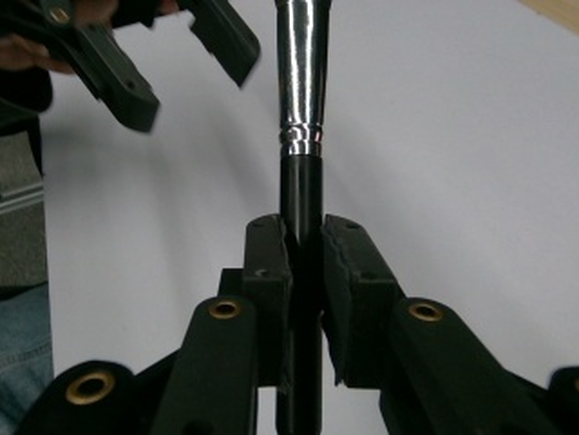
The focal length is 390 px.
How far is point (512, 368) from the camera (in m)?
0.207
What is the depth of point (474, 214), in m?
0.265
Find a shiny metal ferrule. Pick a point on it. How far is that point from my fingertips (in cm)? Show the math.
Where the fingertips would meet: pixel (292, 240), depth ≈ 11.2 cm
Shiny metal ferrule: pixel (301, 49), depth ≈ 9.1 cm
Forward = object depth − fingertip depth = 9.1 − 11.2 = -2.1 cm
Right of the fingertips ≈ 0.0 cm
Down from the fingertips ≈ -4.5 cm
Distance = √(forward² + right² + down²) = √((-2.1)² + 0.0² + (-4.5)²) = 5.0 cm
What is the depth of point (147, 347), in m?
0.237
